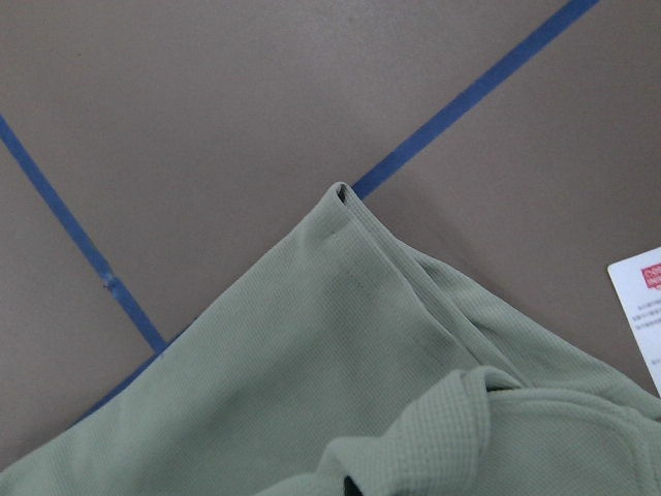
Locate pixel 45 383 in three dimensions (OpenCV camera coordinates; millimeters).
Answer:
(-181, 87, 302)

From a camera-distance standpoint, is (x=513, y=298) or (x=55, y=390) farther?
(x=55, y=390)

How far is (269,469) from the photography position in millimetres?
273

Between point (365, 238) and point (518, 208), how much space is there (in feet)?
0.269

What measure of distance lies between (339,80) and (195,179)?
0.335 feet

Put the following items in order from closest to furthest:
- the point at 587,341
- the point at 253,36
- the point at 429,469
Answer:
1. the point at 429,469
2. the point at 587,341
3. the point at 253,36

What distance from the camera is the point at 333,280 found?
0.265 metres

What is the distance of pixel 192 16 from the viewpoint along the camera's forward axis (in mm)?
287

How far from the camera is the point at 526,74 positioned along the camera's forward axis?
0.824 feet

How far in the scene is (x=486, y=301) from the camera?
24.8 cm

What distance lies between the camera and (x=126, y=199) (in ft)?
0.962

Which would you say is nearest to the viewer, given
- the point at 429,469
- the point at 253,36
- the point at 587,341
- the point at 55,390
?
the point at 429,469

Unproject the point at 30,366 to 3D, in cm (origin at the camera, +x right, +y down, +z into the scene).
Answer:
(-19.3, 7.7, 30.5)

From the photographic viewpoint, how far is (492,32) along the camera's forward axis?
10.02 inches

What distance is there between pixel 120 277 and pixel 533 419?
240 mm

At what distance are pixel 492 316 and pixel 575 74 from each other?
0.434ft

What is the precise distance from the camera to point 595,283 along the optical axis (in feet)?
0.793

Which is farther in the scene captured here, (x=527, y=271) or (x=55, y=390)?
(x=55, y=390)

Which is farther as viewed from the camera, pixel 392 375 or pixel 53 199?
pixel 53 199

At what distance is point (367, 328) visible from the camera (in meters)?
0.260

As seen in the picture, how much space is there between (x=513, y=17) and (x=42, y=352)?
342 mm

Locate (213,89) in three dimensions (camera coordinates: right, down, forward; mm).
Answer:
(-70, -93, 284)

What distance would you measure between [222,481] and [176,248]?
13.9cm
